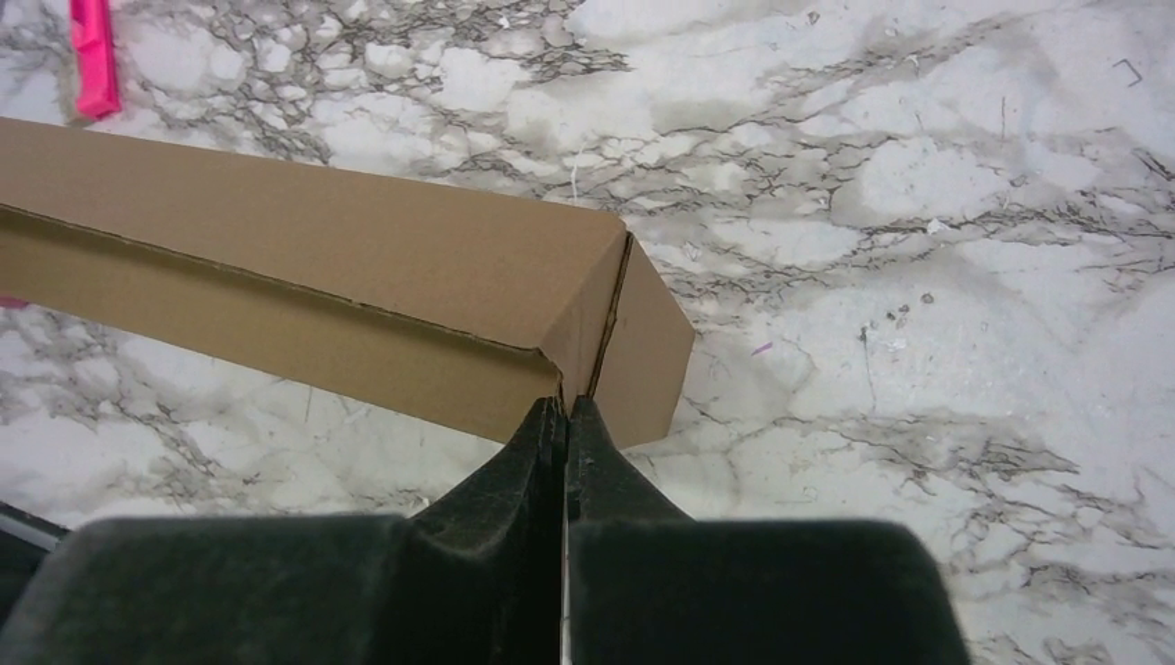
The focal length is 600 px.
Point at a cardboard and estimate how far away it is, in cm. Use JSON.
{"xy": [442, 301], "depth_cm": 15.2}
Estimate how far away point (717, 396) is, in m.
0.32
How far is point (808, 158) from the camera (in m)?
0.32
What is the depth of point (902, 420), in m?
0.30
